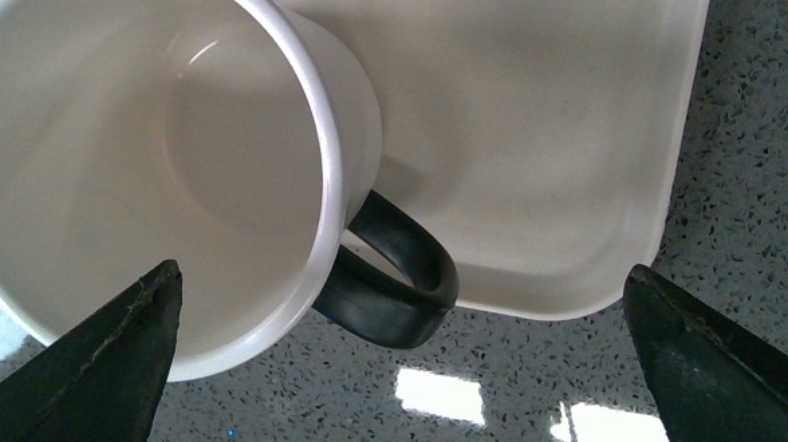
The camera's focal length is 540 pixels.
In the wrist view, how should the gripper be shifted to sit in line with the handle at 387,312?
Options: left: 0.2 centimetres, up: 2.0 centimetres | left: 0.2 centimetres, down: 2.0 centimetres
left: 0.2 centimetres, down: 2.0 centimetres
how much further does the gripper need to advance to be level with the mug at 259,158
Options: 9.4 centimetres | 4.9 centimetres
9.4 centimetres
What's the approach-axis offset to the handle at 387,312 from the fingertips?
1.1 centimetres
Which side of the fingers is the mug at 259,158 on, and how far over?
Options: left: 4.5 centimetres | right: 4.5 centimetres
left: 4.5 centimetres
